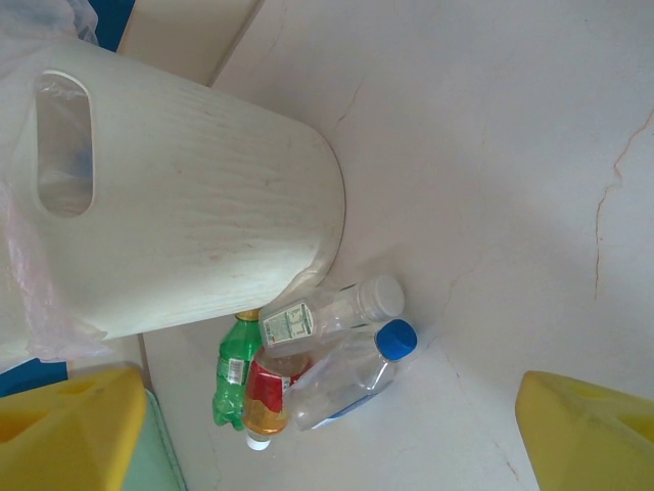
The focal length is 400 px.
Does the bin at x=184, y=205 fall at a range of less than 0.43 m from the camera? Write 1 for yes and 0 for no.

1

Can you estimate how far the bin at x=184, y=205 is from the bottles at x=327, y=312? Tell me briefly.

Around 0.159 m, point to point.

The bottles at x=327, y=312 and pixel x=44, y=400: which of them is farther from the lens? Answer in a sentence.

The bottles at x=327, y=312 sit farther back.

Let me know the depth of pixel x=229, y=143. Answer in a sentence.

It's 0.323 m away.

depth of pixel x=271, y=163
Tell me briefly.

Around 0.352 m.

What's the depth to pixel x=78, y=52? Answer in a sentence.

It's 0.249 m away.

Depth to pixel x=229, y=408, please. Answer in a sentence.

That's 0.492 m.

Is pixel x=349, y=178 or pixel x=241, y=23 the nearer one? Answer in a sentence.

Pixel x=349, y=178 is closest.

